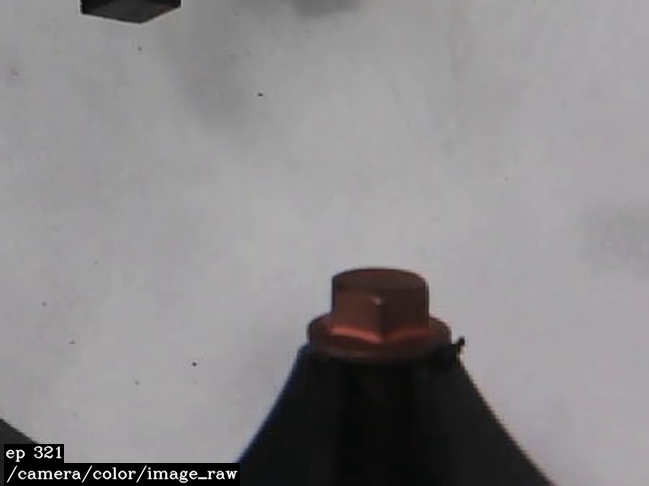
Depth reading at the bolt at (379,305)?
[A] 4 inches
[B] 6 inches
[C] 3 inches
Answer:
A
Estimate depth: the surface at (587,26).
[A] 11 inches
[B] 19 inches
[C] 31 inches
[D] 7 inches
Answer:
A
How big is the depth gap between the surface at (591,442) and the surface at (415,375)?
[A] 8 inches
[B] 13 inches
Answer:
A
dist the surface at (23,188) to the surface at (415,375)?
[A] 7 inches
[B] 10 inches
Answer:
B
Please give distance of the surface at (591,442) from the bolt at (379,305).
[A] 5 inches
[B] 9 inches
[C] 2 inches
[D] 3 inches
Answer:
B
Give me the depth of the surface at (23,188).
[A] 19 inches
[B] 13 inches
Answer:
B
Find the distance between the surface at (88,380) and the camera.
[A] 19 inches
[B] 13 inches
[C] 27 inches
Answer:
B
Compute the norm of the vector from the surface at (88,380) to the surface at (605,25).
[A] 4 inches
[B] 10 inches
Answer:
B
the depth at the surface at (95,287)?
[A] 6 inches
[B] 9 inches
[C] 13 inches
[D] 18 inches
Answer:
C
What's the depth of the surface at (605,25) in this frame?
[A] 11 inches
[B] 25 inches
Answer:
A
